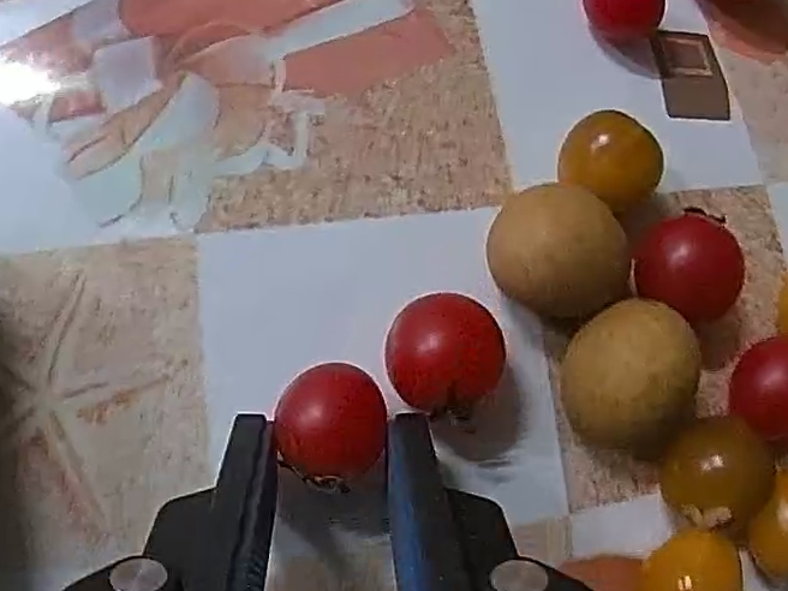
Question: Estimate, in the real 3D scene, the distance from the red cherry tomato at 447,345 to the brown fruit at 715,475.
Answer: about 2.2 in

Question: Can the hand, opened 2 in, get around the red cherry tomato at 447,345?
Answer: yes

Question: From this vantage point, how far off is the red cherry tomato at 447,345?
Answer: about 4.8 in

